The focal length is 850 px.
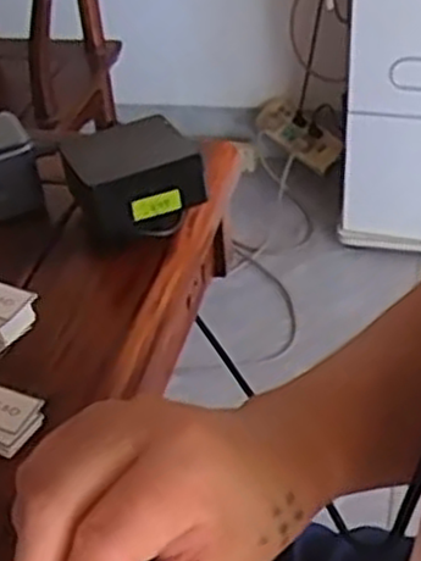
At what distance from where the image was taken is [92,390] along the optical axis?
43.3cm

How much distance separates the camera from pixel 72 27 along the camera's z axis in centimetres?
134.3

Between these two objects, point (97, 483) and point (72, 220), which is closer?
point (97, 483)

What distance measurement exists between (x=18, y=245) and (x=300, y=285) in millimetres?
1148

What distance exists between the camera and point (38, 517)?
244 millimetres

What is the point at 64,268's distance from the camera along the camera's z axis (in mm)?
503

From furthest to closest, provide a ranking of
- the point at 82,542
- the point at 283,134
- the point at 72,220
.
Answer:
1. the point at 283,134
2. the point at 72,220
3. the point at 82,542

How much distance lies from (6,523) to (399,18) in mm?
1178

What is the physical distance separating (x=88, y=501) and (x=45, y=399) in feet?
0.592

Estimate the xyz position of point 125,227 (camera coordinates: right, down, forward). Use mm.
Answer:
(-50, -31, 497)

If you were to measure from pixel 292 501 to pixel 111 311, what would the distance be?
22.5 centimetres

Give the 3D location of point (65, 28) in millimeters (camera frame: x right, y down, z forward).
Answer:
(-226, -390, 1332)

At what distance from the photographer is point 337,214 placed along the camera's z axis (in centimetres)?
174.9

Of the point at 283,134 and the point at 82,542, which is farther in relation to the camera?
the point at 283,134

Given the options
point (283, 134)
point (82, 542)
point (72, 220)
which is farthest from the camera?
point (283, 134)

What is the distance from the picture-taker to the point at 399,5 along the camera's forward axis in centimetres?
135.3

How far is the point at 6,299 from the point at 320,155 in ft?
4.608

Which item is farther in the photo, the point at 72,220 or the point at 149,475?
the point at 72,220

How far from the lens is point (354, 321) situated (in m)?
1.576

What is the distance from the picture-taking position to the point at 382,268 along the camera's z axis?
1.657m

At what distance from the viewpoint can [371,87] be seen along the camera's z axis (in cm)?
146.5

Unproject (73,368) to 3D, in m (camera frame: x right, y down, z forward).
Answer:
(-0.072, 0.047, 0.444)

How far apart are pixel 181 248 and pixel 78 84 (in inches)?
32.83
